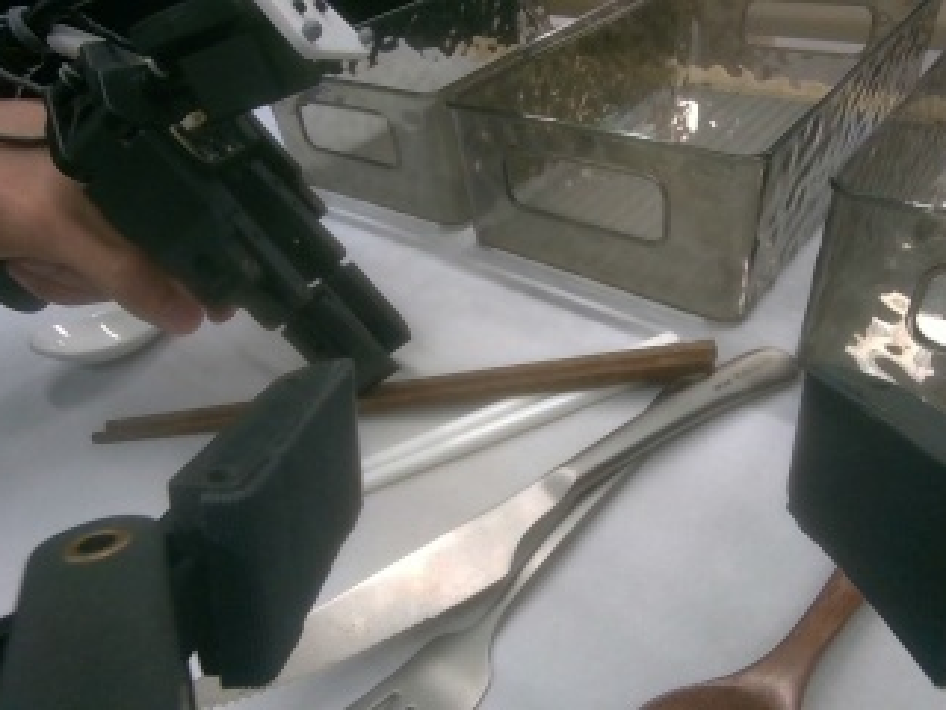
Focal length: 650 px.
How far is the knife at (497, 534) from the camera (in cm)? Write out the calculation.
True span: about 2.1 cm
Opposite edges: (484, 512), (516, 565)
Span in pixels = sqrt((516 - 484)^2 + (565 - 512)^2) = 62 px
Depth = focal length * true span / span in pixels = 650 * 2.1 / 62 = 22.0 cm
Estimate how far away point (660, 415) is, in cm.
23.4
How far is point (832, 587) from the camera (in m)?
0.174
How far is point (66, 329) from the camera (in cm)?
31.0
